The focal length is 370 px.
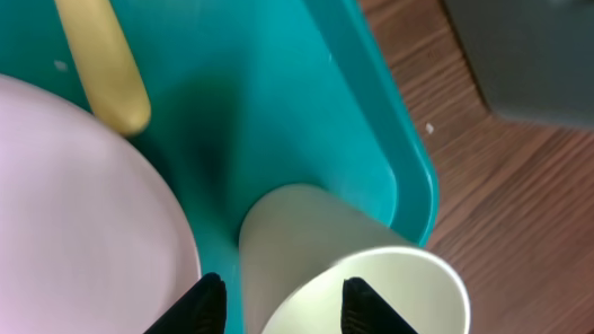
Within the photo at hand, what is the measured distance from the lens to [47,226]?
153 millimetres

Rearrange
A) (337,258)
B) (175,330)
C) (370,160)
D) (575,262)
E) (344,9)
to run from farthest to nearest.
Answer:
(575,262)
(370,160)
(344,9)
(337,258)
(175,330)

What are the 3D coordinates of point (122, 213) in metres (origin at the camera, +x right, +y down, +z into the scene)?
(-0.077, 0.021, 0.159)

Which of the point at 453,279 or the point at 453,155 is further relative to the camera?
the point at 453,155

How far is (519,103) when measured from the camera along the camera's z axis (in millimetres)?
183

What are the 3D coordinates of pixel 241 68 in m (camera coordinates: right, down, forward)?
(-0.025, -0.044, 0.161)

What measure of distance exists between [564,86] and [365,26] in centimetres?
8.7

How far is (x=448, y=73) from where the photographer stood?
0.194 meters

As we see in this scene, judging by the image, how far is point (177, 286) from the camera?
0.175 meters

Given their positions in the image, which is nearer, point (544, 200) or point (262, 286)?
point (262, 286)

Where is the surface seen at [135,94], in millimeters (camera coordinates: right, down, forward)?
(-65, -29, 145)

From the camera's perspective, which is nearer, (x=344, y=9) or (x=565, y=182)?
(x=344, y=9)

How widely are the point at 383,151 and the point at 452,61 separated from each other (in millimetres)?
59

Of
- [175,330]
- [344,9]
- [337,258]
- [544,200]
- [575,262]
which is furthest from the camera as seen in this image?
[575,262]

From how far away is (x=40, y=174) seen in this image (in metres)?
0.143

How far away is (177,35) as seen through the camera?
0.491 ft

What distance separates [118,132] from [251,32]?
0.071m

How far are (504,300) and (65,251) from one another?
0.899 feet

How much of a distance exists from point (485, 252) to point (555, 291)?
8.2 centimetres

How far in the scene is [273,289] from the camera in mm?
111

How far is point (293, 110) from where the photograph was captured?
17.4cm

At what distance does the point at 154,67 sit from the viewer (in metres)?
0.151

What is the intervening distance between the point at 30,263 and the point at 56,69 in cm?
8.6
